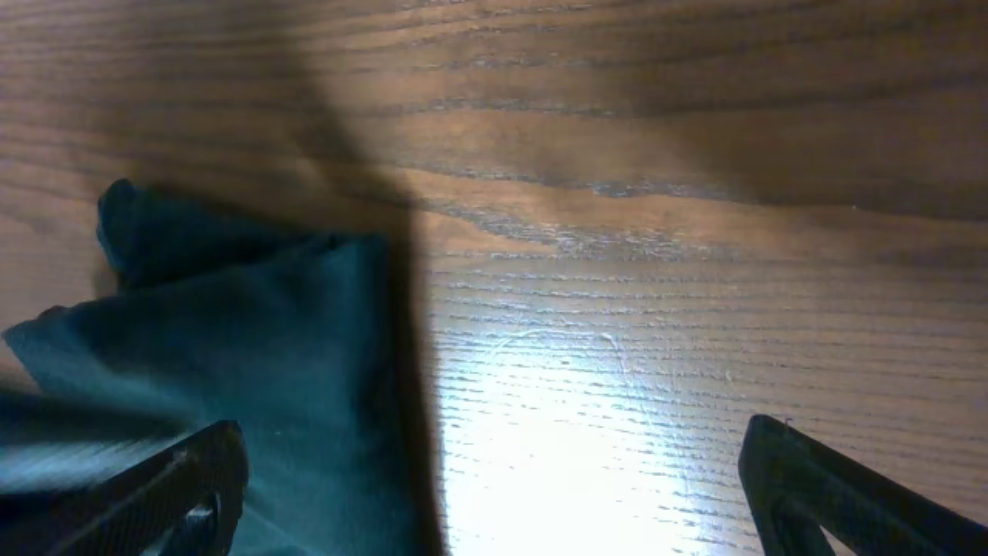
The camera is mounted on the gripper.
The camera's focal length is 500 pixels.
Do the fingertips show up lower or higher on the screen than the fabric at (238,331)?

Lower

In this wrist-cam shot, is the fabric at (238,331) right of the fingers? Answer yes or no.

No

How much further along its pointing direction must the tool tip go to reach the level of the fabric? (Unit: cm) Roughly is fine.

~9 centimetres

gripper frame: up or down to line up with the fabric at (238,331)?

Down

